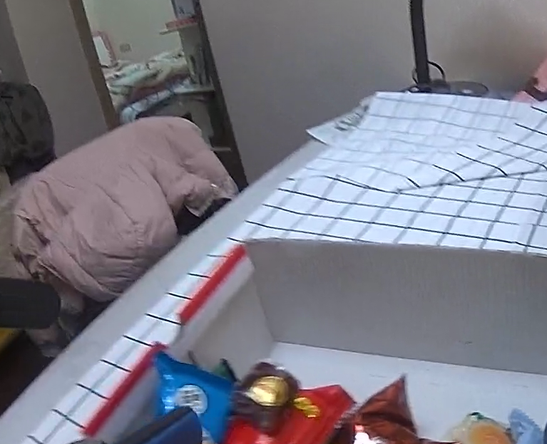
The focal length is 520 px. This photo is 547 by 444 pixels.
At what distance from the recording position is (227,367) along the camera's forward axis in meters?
0.400

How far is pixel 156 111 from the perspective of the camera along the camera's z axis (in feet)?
11.510

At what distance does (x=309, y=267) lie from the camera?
415mm

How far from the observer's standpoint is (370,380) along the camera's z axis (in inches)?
15.91

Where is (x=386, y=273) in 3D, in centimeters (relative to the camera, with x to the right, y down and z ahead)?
(8.2, 3.7, 38.1)

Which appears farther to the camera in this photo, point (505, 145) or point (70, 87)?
point (70, 87)

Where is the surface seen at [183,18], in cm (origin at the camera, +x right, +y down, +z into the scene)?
(-59.7, -126.8, 313.8)

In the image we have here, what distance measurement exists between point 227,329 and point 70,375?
0.223m

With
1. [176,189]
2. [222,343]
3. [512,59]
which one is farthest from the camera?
[176,189]

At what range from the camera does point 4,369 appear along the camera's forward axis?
1.752 m

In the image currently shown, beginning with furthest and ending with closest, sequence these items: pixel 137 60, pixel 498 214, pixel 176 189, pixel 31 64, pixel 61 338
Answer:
1. pixel 137 60
2. pixel 31 64
3. pixel 61 338
4. pixel 176 189
5. pixel 498 214

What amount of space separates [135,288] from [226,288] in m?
0.263

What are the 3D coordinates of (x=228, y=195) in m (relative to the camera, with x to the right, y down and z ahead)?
(-0.104, -0.061, 1.227)

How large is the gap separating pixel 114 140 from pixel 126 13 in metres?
3.107

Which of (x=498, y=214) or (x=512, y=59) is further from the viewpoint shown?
(x=512, y=59)

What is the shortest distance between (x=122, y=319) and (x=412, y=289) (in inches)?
13.75

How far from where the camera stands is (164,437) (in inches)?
4.31

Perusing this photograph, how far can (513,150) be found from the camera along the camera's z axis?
68.8 cm

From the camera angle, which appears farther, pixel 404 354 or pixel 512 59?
pixel 512 59

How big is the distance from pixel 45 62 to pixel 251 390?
6.812 feet

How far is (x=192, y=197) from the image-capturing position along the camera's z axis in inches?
47.26

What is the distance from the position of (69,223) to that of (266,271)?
0.811 m

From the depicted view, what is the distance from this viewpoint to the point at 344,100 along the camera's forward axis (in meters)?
1.216
